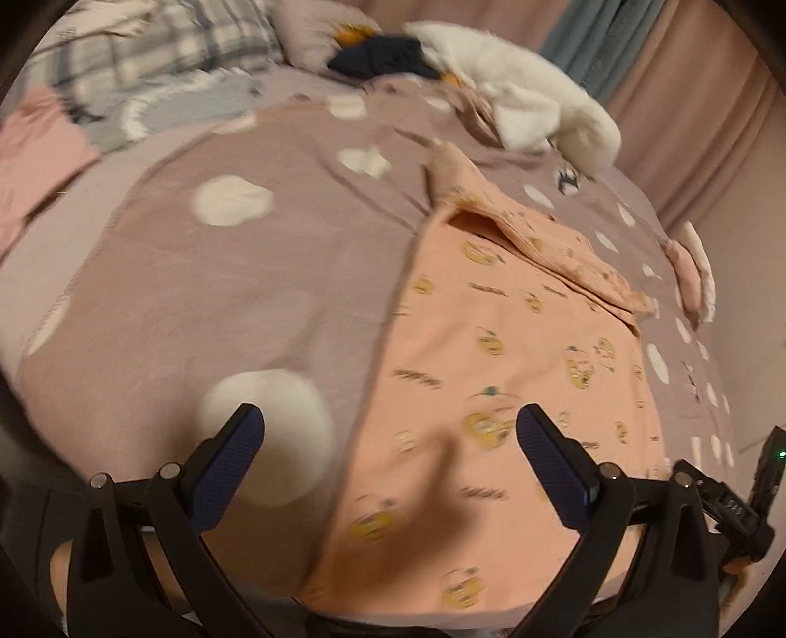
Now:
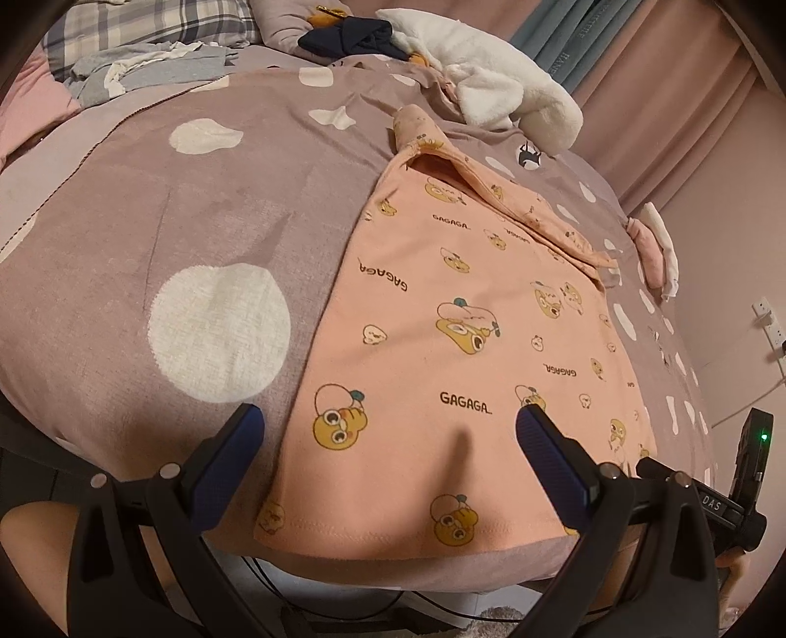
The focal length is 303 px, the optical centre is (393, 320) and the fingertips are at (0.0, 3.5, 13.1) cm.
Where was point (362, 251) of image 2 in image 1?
[397, 352]
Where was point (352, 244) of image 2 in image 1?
[387, 345]
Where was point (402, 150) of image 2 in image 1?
[438, 206]
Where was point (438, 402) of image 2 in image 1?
[459, 498]
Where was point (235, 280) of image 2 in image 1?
[277, 390]
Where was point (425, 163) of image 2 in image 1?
[463, 218]
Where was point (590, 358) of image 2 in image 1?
[615, 422]
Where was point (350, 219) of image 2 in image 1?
[385, 303]
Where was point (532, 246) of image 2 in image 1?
[569, 301]
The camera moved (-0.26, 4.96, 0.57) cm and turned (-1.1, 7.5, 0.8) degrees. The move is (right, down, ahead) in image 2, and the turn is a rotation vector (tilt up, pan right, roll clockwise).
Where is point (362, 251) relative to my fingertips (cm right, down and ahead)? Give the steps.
In image 1: (397, 352)
Lens distortion: small
With the camera's turn undone = (397, 352) rotated by (1.1, -7.5, -0.8) degrees = (358, 347)
Parallax in y = 347 - 251 = 96 px
Pixels from centre = 347 - 320 = 27 px
Depth = (focal length * move down - pixels from centre * move ahead) / parallax = (303 * 4.96 - 27 * 0.57) / 96 = (1502.88 - 15.39) / 96 = 1487.49 / 96 = 15.5 cm
Right of the camera = (x - centre x) * depth / focal length = (362 - 393) * 15.5 / 303 = -1.6 cm
Down from the camera = (y - centre y) * depth / focal length = (251 - 320) * 15.5 / 303 = -3.5 cm
Offset = (right, down, depth) - fingertips = (-1.6, -3.5, 15.5) - (0.0, 3.5, 13.1) = (-1.6, -7.0, 2.4) cm
Between the fingers? no
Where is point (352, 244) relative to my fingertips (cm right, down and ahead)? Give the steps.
In image 1: (387, 345)
Lens distortion: small
With the camera's turn undone = (387, 345) rotated by (1.1, -7.5, -0.8) degrees = (347, 340)
Parallax in y = 340 - 244 = 96 px
Pixels from centre = 340 - 320 = 20 px
Depth = (focal length * move down - pixels from centre * move ahead) / parallax = (303 * 4.96 - 20 * 0.57) / 96 = (1502.88 - 11.4) / 96 = 1491.48 / 96 = 15.5 cm
Right of the camera = (x - centre x) * depth / focal length = (352 - 393) * 15.5 / 303 = -2.1 cm
Down from the camera = (y - centre y) * depth / focal length = (244 - 320) * 15.5 / 303 = -3.9 cm
Offset = (right, down, depth) - fingertips = (-2.1, -3.9, 15.5) - (0.0, 3.5, 13.1) = (-2.1, -7.4, 2.4) cm
Between the fingers? no
